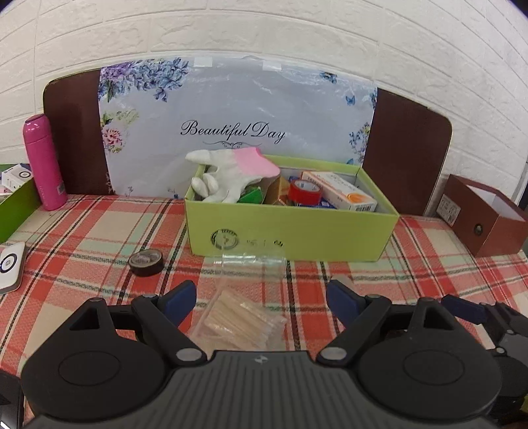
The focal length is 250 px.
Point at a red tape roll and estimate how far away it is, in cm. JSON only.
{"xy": [305, 192], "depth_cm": 32.0}
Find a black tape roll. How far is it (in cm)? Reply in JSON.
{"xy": [145, 262], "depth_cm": 27.8}
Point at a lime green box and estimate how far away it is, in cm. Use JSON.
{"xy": [297, 233], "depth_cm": 30.5}
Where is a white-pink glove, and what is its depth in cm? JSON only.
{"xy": [235, 169], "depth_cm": 34.8}
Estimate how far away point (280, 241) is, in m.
0.312
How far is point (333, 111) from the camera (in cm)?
36.9
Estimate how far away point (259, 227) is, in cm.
29.8
